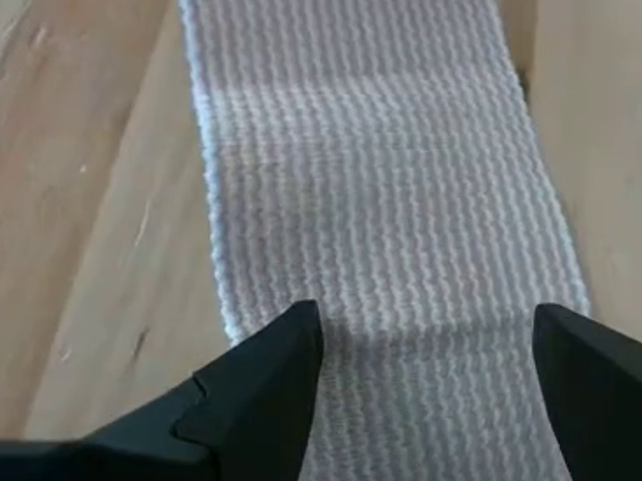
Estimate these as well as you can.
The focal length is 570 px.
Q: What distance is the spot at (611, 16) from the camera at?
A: About 13.1 cm.
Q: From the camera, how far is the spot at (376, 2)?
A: About 12.3 cm.
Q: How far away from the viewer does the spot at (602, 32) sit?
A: About 12.9 cm.
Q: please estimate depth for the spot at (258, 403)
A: About 6.9 cm.
